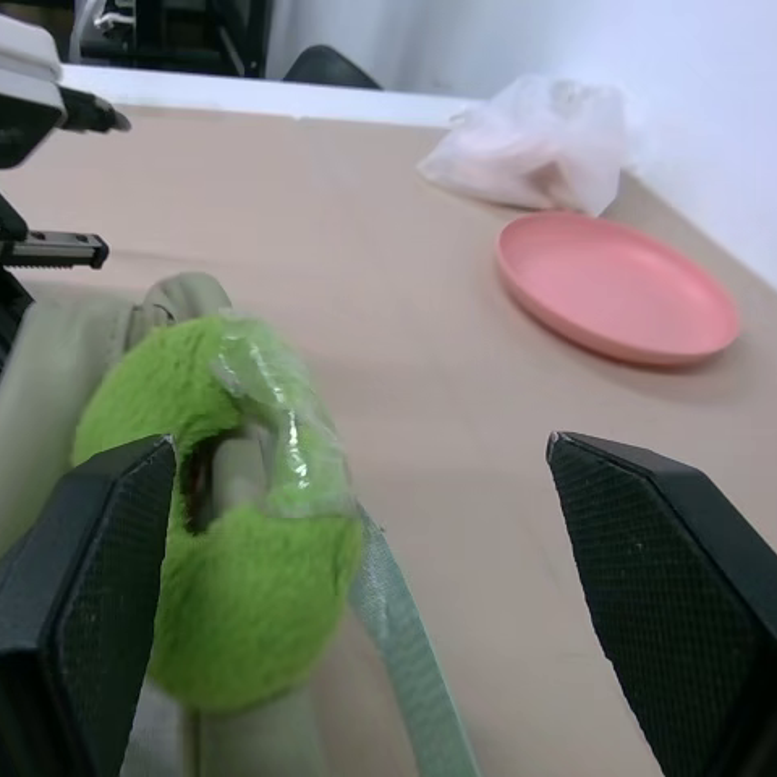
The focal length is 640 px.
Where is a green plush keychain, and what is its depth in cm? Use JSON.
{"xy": [256, 583], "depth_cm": 10.2}
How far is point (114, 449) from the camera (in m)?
0.090
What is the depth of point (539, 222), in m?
0.579
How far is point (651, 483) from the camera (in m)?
0.077
